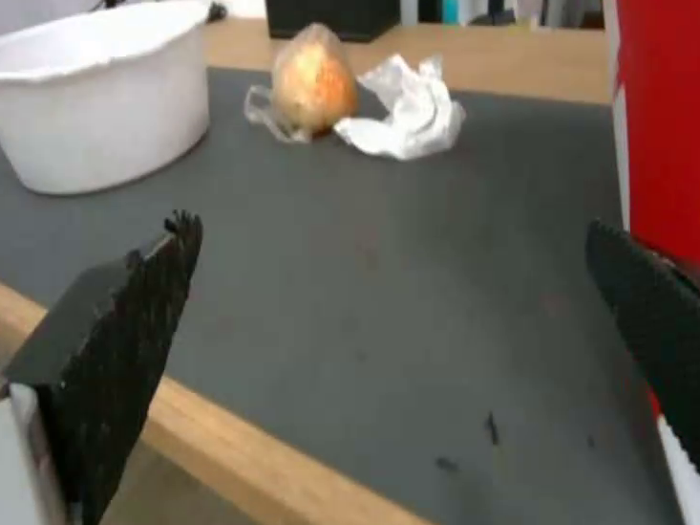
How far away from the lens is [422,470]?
20.8cm

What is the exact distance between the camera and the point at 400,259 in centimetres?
31.5

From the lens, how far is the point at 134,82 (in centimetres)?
39.8

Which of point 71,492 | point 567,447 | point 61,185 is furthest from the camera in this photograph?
point 61,185

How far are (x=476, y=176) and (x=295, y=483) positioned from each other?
0.815 ft

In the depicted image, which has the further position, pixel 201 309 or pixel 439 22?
pixel 439 22

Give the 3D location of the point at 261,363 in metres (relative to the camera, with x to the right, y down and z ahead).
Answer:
(-0.049, 0.042, 0.262)

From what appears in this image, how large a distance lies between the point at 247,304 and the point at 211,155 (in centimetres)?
21.3

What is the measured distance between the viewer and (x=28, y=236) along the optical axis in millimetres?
393

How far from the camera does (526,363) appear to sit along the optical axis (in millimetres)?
241

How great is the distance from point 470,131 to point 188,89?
27.6 cm

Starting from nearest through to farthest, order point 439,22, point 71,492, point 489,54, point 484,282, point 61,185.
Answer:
point 71,492, point 484,282, point 61,185, point 489,54, point 439,22

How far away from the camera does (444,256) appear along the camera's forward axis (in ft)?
1.022

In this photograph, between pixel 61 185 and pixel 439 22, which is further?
pixel 439 22

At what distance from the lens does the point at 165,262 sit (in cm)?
10.4

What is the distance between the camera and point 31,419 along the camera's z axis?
6.9cm

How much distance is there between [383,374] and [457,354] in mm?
41

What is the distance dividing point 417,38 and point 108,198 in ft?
1.611

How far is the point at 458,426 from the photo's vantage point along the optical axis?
0.221 metres

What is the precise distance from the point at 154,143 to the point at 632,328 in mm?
423

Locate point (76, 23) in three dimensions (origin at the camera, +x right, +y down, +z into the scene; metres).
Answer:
(-0.321, -0.211, 0.540)

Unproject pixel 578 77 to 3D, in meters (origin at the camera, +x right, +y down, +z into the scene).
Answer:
(0.265, -0.160, 0.523)

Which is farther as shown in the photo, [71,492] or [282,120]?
[282,120]
